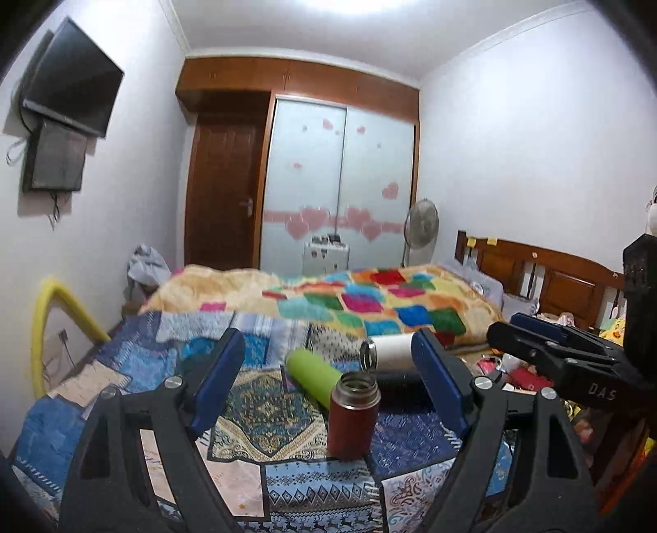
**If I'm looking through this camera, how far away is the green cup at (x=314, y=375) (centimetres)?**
39.7 centimetres

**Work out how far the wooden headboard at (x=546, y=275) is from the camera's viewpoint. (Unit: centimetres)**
101.1 centimetres

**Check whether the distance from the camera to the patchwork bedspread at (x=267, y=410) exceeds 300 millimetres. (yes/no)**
yes

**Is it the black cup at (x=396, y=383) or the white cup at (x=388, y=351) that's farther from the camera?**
the white cup

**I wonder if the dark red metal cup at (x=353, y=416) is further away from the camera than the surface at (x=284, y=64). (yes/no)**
no

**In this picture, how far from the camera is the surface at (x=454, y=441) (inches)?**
11.2 inches

